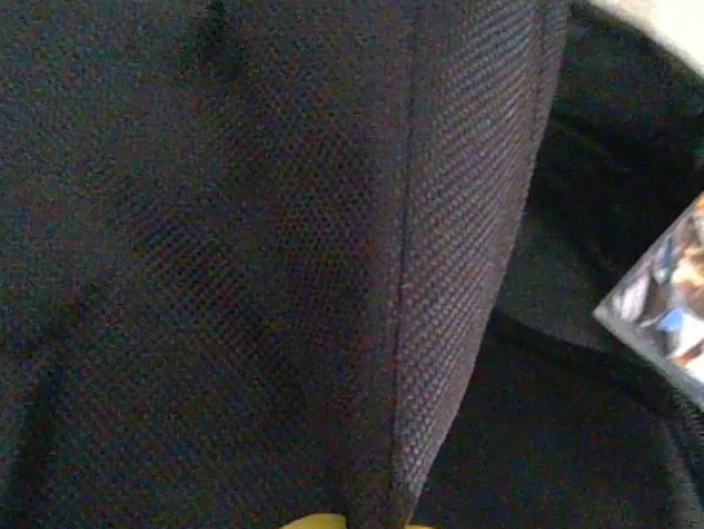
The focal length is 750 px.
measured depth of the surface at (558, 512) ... 22 centimetres
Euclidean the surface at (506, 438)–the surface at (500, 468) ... 1 centimetre
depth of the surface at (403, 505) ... 8 centimetres
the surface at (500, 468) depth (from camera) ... 23 centimetres
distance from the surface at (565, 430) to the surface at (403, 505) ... 17 centimetres
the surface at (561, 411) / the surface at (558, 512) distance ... 4 centimetres
